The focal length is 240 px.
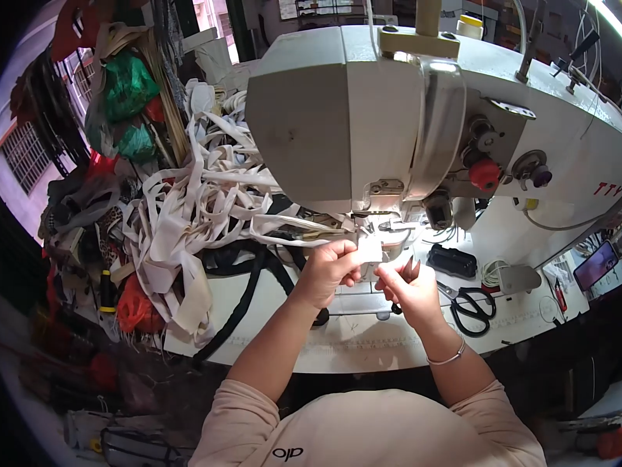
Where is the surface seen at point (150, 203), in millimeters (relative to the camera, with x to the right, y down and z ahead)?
(-426, -76, 526)

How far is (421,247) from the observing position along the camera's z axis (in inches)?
18.53

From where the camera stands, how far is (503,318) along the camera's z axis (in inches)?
14.22

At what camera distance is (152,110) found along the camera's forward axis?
1.654 feet

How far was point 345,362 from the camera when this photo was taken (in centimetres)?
38.7

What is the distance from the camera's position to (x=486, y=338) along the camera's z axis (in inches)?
13.86

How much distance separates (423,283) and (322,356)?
23.9 centimetres

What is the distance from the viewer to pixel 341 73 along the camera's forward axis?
0.351ft

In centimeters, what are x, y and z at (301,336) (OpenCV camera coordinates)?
(-1.5, 14.7, 31.9)

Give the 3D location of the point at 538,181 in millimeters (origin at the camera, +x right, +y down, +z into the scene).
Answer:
(187, -42, 127)

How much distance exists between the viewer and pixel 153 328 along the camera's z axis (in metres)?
0.49

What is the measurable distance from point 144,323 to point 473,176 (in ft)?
2.30

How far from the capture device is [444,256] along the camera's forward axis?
0.45m

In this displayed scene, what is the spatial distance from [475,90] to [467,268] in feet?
1.44

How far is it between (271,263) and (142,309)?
36.3cm

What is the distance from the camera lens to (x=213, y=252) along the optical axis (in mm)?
542

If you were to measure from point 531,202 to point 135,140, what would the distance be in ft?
2.90
